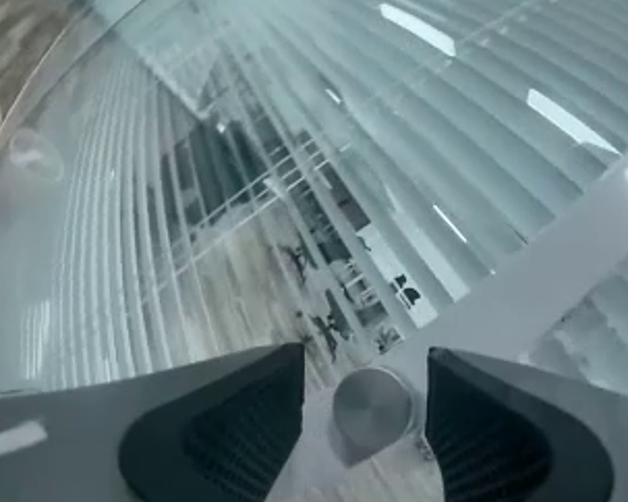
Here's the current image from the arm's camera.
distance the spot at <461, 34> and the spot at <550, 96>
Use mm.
95 mm

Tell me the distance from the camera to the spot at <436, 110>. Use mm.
179 mm

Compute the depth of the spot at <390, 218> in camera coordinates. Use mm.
171 mm

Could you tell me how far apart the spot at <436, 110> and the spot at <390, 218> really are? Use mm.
82 mm

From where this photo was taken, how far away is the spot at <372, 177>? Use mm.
185 mm

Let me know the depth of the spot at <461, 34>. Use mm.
190 mm

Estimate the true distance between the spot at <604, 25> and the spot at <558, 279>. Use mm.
214 mm

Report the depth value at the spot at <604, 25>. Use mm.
133 mm

